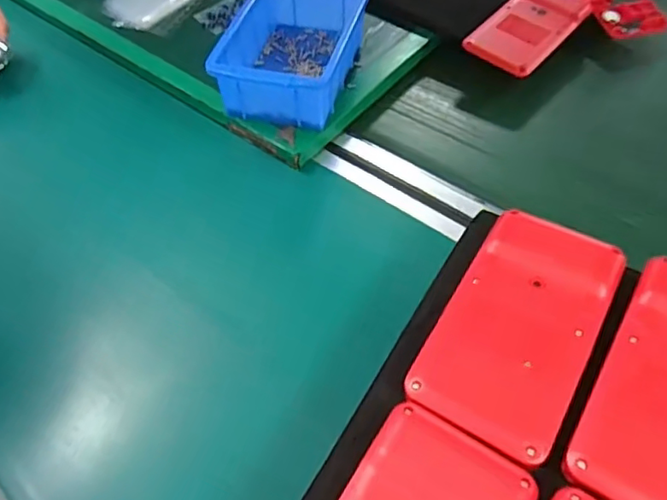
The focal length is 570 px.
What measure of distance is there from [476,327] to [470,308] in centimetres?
1.0

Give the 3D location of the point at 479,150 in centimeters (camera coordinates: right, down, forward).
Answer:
(11.6, -8.1, 46.5)

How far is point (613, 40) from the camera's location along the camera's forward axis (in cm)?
51.7

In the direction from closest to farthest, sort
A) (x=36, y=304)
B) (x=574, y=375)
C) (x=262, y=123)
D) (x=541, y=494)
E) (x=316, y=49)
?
(x=541, y=494) → (x=574, y=375) → (x=262, y=123) → (x=316, y=49) → (x=36, y=304)

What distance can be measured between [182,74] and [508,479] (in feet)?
1.382

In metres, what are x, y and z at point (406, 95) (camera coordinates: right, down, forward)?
(0.063, -0.135, 0.498)

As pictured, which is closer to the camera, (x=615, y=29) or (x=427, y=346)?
(x=427, y=346)

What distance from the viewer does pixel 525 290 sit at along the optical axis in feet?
0.928

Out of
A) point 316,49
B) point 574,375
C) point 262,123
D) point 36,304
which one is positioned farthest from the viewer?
point 36,304

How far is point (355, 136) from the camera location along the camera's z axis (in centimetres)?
46.6

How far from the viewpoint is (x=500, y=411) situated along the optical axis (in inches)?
9.90

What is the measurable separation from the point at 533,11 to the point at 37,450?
0.772 m

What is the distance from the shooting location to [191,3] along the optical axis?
1.792 feet

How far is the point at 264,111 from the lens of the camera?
43.7 cm

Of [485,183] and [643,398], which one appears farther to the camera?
[485,183]

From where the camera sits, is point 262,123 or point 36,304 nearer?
point 262,123

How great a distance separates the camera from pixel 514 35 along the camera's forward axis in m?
0.489

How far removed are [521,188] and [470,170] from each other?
0.040 m

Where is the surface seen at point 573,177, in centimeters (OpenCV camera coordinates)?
(18.1, -5.6, 45.0)

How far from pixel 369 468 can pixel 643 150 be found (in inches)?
14.27

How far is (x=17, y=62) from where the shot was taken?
50.2cm

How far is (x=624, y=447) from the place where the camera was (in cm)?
24.4

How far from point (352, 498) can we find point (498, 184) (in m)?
0.285
